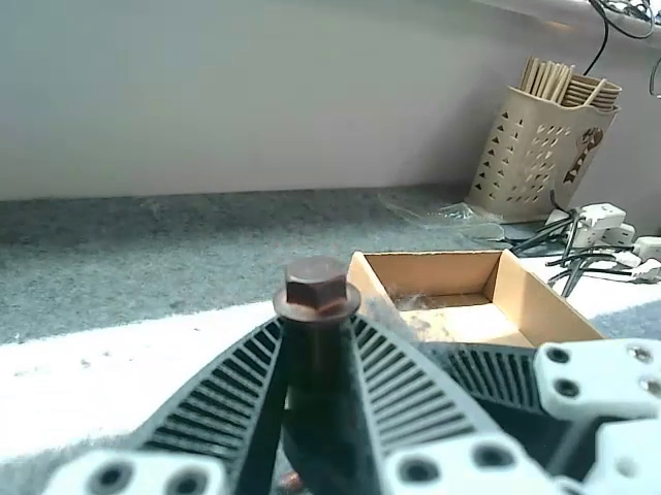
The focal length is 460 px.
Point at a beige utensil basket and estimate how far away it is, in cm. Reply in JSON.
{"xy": [542, 143], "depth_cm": 57.2}
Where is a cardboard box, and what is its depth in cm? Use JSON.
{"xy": [458, 296], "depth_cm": 42.5}
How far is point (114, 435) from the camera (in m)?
0.25
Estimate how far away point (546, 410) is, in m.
0.11
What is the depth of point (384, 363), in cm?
9.7
